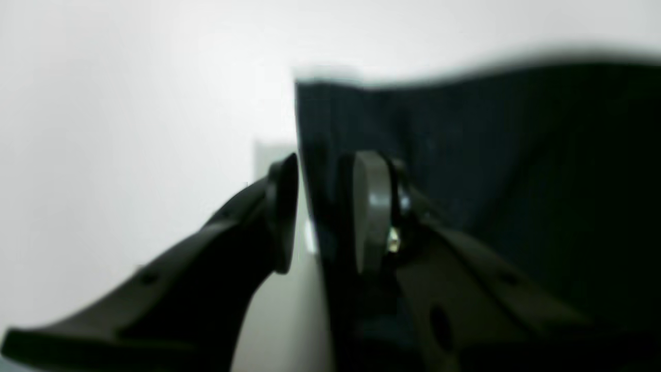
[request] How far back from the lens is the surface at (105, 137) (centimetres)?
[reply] 14.0 cm
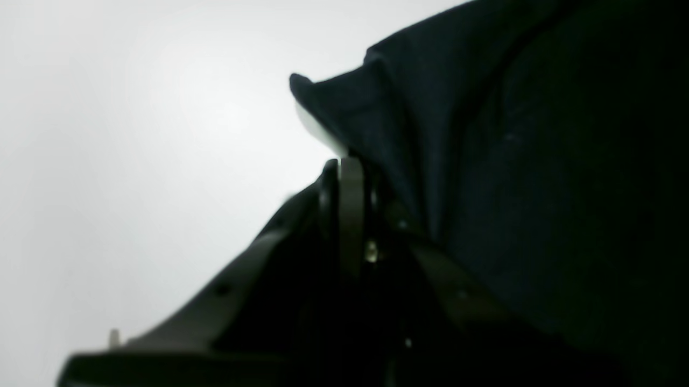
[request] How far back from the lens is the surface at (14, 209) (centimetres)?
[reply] 13.2 cm
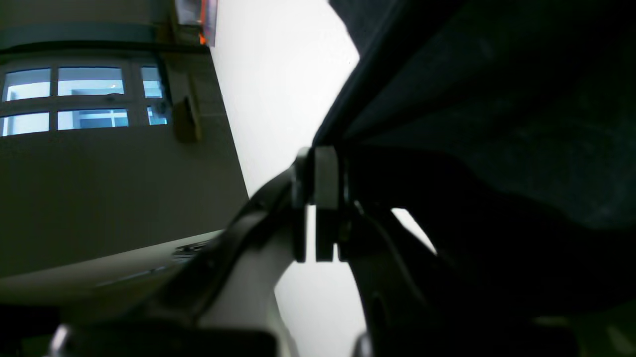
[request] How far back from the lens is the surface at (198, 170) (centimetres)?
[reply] 181.9 cm
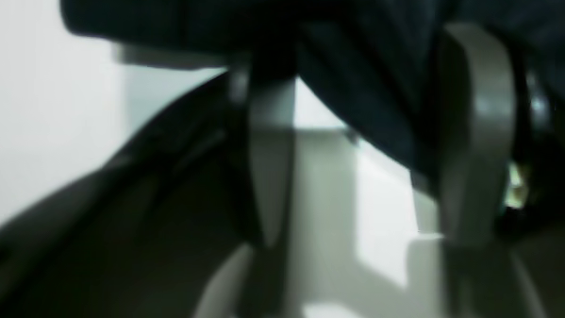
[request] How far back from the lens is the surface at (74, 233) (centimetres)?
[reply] 6.8 cm
